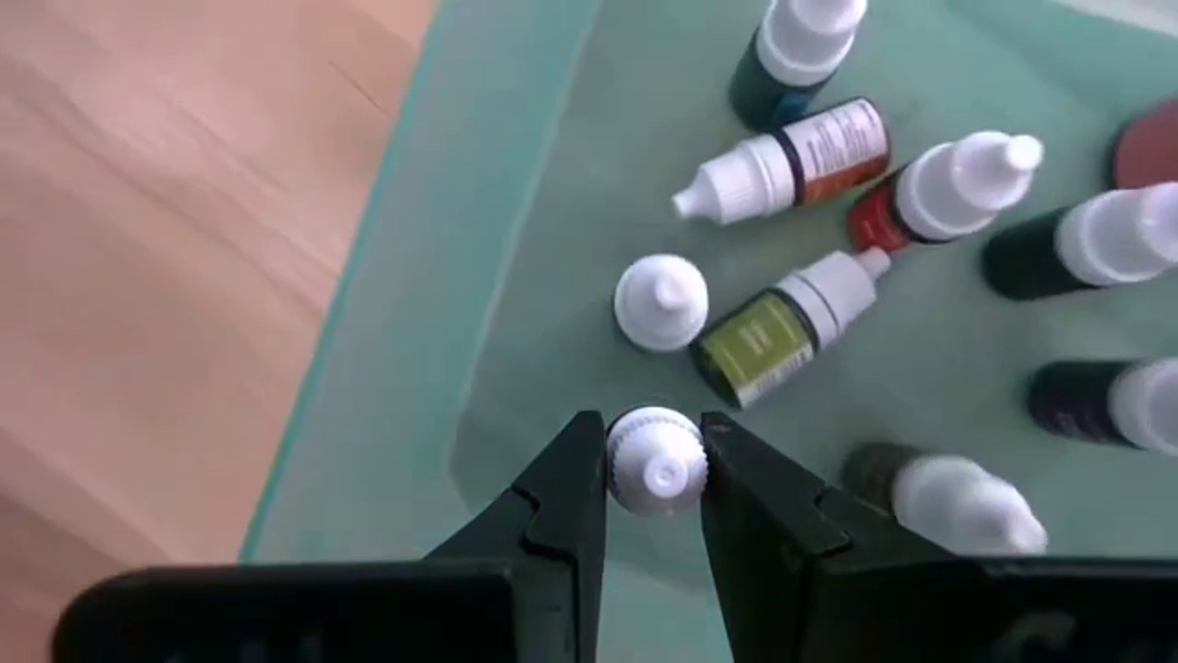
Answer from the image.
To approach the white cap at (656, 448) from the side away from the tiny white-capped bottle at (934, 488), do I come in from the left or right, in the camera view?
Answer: left
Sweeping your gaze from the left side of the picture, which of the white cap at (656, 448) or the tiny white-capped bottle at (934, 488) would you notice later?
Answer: the tiny white-capped bottle
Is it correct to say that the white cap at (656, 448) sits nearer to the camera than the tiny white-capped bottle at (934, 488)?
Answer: yes
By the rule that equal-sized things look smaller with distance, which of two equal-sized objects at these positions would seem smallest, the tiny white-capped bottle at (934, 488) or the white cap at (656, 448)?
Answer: the tiny white-capped bottle
